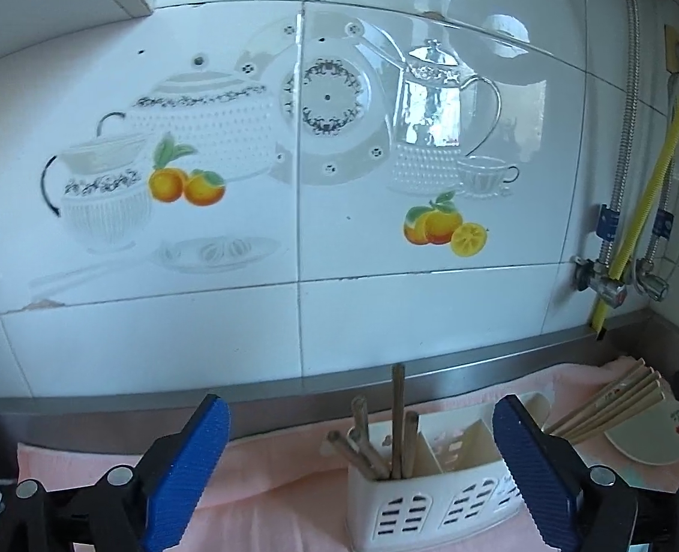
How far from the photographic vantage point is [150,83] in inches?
9.33

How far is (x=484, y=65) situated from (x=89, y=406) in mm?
531

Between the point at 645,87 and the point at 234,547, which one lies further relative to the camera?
the point at 645,87

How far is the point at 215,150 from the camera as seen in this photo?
0.275 meters

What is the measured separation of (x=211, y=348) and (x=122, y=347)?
9.4 cm

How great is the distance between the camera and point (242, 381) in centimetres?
36.5

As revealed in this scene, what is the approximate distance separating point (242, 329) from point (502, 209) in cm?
29.4

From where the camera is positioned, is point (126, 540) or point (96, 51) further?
point (96, 51)

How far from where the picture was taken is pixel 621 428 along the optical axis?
1.300ft

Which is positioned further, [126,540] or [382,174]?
[382,174]

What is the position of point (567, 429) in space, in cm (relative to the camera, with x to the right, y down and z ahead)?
(20.7, 13.8, 26.8)

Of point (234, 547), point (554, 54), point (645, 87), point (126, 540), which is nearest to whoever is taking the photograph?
point (126, 540)

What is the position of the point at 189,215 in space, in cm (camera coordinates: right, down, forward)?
(-12.6, -5.2, 28.9)

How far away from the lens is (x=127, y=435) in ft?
1.064

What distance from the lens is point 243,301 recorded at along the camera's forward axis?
332 mm

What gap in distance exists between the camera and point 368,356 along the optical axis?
393 millimetres

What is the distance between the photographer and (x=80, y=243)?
0.268 metres

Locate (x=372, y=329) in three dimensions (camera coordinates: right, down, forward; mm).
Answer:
(34, 55, 381)

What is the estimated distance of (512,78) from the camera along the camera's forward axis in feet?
1.010

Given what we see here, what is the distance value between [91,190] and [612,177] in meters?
0.593

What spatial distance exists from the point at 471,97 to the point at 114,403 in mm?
471

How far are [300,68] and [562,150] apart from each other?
302 mm

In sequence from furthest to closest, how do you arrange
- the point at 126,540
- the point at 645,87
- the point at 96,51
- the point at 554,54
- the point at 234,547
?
the point at 645,87 > the point at 554,54 > the point at 234,547 > the point at 96,51 > the point at 126,540
